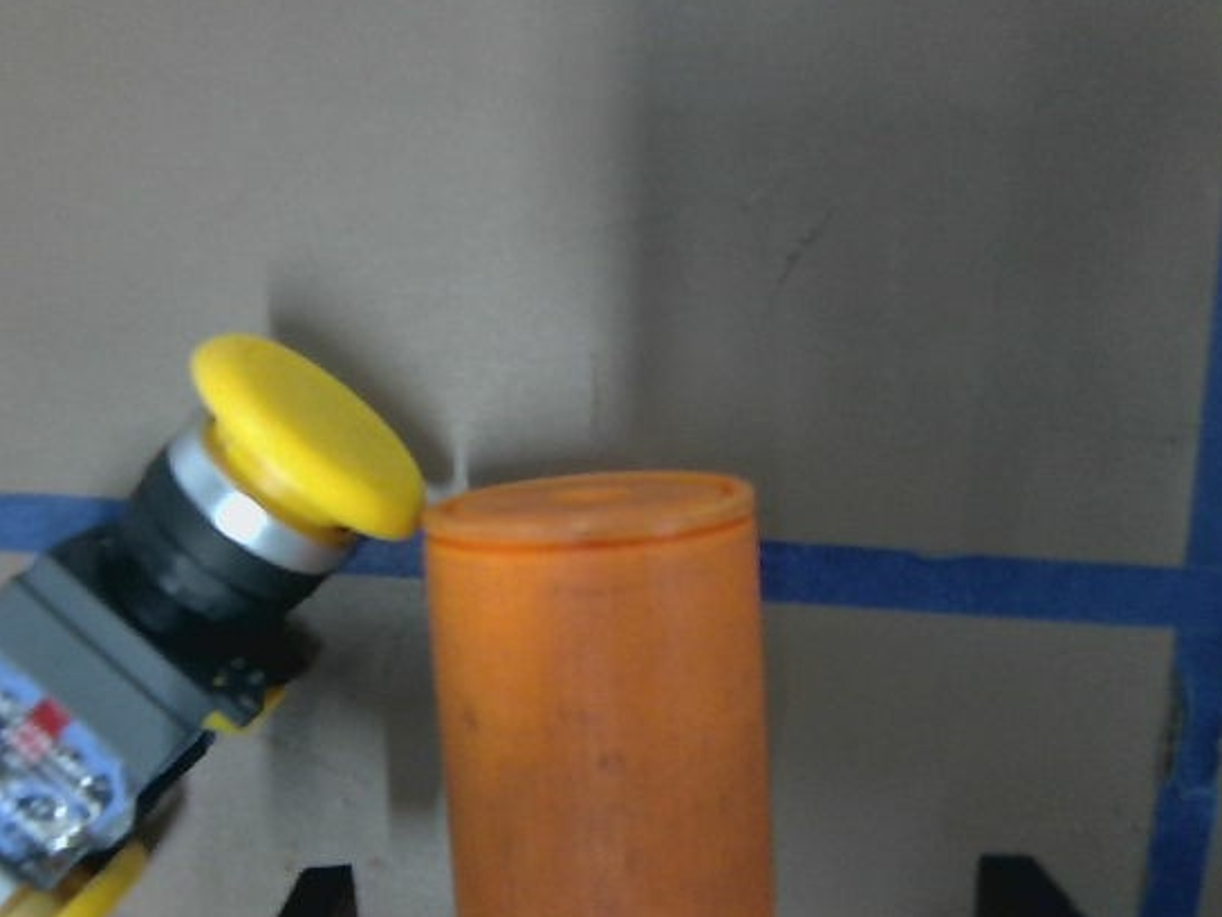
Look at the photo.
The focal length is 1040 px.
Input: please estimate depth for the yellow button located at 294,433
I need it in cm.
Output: 13.6 cm
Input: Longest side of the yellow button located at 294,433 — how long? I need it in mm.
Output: 37 mm
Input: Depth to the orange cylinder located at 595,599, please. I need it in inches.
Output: 5.0 in
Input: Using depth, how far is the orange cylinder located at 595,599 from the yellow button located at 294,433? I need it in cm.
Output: 4.6 cm
